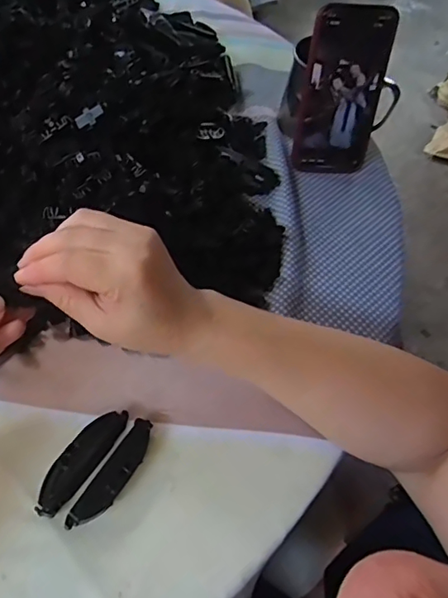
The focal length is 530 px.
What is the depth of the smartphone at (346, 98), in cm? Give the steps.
Opposite edges: (368, 4), (334, 172)
True span across the view ≈ 16.8 cm
Span in the image = √((368 - 334)² + (172 - 4)²) = 171 px
Distance from the camera = focal length · true span / span in the image = 530 · 16.8 / 171 = 52.1 cm
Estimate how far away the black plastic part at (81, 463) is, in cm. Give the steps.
Opposite edges: (124, 411), (38, 514)
True span across the view ≈ 8.7 cm
Span in the image = √((124 - 38)² + (514 - 411)²) = 134 px
Distance from the camera = focal length · true span / span in the image = 530 · 8.7 / 134 = 34.4 cm
